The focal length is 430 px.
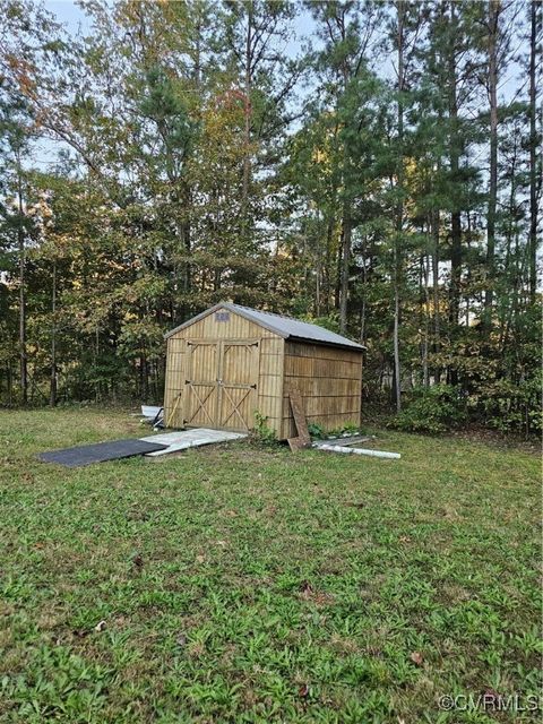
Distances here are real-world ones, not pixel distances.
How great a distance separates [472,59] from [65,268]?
13.7 meters

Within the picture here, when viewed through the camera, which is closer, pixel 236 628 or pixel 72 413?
pixel 236 628

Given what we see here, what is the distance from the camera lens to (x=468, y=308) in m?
10.7

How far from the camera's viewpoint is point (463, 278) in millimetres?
11305

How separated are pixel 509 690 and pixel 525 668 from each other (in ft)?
0.72

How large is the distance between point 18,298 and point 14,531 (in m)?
13.7

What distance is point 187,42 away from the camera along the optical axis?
46.3 ft

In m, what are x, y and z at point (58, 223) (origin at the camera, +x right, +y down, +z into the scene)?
(-7.16, -4.65, 14.42)

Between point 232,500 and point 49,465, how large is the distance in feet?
9.19

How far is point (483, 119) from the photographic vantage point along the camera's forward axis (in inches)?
432

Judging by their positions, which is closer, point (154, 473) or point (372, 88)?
point (154, 473)

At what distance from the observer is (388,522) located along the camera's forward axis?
3.88 m

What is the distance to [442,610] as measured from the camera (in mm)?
2449

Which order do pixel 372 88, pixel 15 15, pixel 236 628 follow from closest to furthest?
1. pixel 236 628
2. pixel 372 88
3. pixel 15 15

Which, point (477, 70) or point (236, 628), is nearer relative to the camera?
point (236, 628)

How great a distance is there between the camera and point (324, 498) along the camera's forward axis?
4.56 meters

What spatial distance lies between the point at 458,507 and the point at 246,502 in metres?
2.19

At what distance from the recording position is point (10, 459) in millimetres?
5816

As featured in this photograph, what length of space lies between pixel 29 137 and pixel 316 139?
9065 mm

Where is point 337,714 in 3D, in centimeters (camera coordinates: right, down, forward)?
(26, 139, 170)

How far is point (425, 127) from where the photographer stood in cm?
1008

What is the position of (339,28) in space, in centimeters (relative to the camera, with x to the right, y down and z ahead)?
(193, -940, 1212)

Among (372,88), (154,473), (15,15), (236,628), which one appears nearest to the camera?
(236,628)
